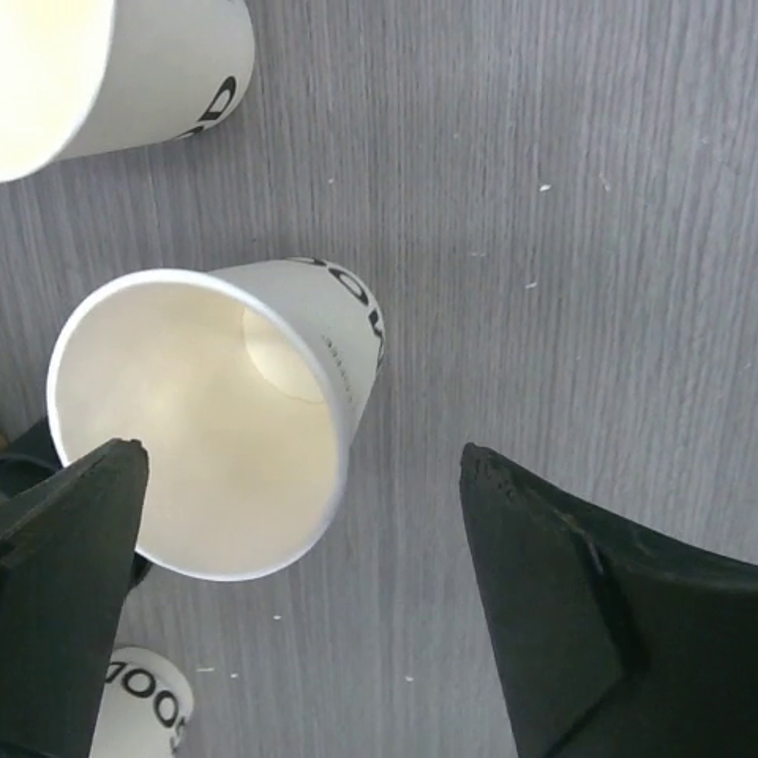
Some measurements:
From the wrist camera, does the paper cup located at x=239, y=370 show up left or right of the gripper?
Left, that's it.
